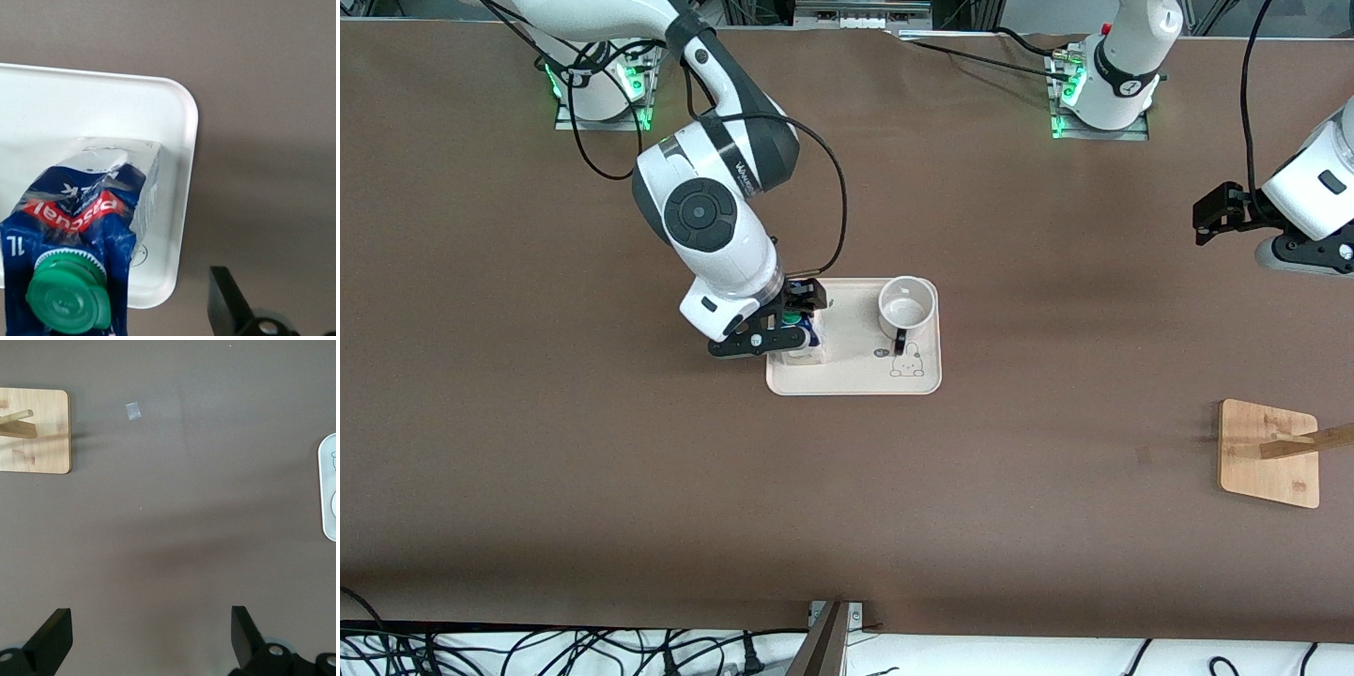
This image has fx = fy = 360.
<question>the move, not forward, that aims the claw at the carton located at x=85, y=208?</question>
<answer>For a straight-on approach to the carton located at x=85, y=208, shift the end effector 1.1 cm to the left and 2.4 cm up.</answer>
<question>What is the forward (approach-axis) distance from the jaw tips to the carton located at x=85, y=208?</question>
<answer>The fingertips would come level with the carton located at x=85, y=208 after a forward move of 2.4 cm.</answer>
